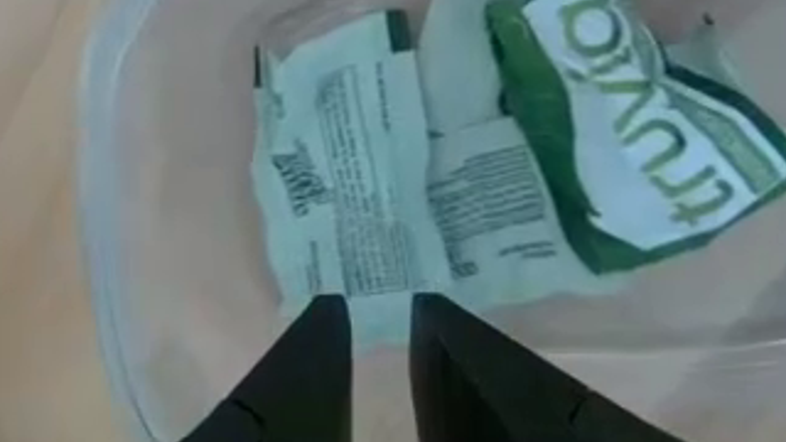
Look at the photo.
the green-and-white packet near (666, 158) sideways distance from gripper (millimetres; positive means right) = 45
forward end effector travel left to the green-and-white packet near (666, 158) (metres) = 0.017
